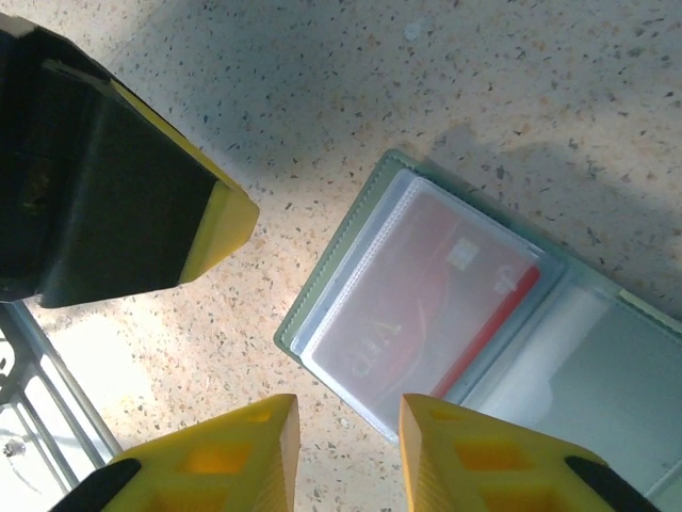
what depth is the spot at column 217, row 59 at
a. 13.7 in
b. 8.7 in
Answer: b. 8.7 in
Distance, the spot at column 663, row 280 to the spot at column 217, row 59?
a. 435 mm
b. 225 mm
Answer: b. 225 mm
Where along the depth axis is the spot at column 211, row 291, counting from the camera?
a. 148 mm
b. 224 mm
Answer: b. 224 mm
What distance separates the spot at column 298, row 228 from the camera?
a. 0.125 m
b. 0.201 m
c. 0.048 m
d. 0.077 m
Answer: b. 0.201 m
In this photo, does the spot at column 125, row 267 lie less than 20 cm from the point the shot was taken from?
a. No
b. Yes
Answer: b. Yes
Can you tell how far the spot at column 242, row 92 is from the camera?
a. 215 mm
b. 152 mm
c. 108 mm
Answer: a. 215 mm
